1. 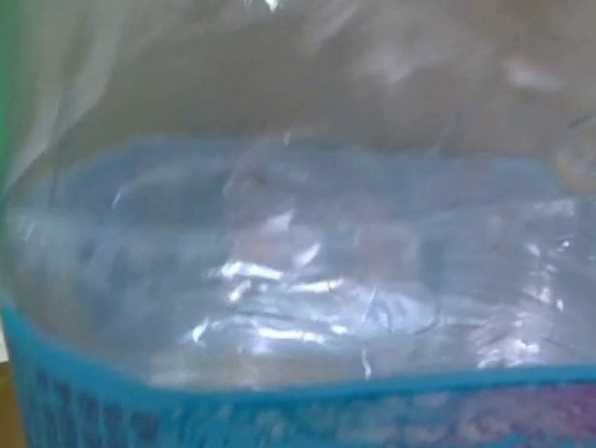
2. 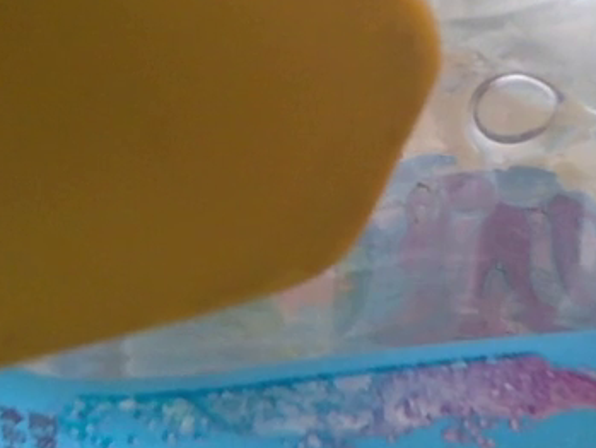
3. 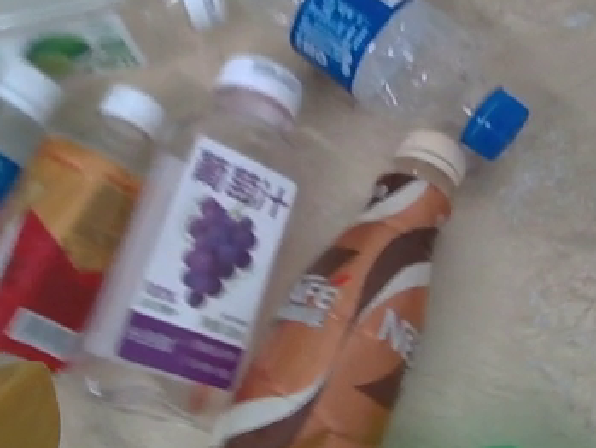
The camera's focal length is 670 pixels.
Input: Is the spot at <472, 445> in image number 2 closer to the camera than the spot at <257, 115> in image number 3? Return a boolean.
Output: true
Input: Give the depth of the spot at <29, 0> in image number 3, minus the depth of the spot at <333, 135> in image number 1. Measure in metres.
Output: 0.229 m
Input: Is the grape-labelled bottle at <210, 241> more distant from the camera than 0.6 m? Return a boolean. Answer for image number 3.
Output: false
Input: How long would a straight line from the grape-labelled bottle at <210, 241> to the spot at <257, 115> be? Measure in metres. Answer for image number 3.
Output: 0.061 m
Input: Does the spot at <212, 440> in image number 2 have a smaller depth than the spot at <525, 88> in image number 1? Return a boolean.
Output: true
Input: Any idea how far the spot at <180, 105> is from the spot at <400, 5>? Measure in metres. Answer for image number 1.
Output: 0.032 m
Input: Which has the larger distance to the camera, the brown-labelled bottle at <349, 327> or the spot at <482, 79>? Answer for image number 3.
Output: the spot at <482, 79>
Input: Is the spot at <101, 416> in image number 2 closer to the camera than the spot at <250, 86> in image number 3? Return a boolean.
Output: true
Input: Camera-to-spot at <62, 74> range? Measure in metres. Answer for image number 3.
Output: 0.344 m
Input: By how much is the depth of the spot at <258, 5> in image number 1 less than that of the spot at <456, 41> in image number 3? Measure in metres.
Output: 0.220 m
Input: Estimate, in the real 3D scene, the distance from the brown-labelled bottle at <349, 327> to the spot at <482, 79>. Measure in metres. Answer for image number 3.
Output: 0.135 m
